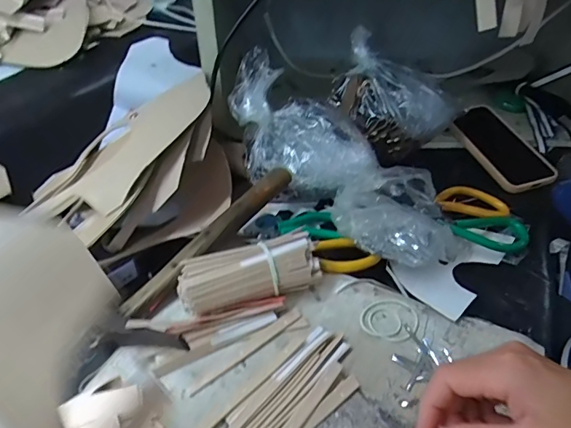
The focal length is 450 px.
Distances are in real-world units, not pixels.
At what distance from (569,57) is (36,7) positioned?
32.93 inches

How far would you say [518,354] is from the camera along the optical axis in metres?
0.248

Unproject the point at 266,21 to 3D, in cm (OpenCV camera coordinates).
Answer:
(-2.8, -29.4, 68.6)

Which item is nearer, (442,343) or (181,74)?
(442,343)

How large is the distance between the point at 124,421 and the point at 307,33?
0.671 m

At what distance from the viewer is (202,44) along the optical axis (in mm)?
520

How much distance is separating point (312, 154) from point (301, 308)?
16.6cm

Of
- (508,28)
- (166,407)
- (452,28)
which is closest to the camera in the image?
(166,407)

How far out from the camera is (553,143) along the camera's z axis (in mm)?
611

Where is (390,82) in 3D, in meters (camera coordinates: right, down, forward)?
(0.130, -0.162, 0.546)

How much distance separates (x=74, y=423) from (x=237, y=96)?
34.5 cm

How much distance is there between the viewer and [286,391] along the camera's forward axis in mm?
329

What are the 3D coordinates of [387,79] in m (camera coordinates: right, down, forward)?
(0.126, -0.166, 0.547)

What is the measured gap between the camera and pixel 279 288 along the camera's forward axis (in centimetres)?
38.1

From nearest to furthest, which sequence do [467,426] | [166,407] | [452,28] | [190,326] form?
[467,426] < [166,407] < [190,326] < [452,28]

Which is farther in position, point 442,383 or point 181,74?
point 181,74

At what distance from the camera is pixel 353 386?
13.17 inches

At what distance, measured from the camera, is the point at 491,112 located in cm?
63.7

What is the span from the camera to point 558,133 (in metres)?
0.611

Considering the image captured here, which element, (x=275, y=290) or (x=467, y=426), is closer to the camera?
(x=467, y=426)

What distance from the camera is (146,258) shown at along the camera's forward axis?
45.1cm

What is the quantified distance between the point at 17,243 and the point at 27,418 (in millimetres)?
64

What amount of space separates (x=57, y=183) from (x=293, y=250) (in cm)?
30.7
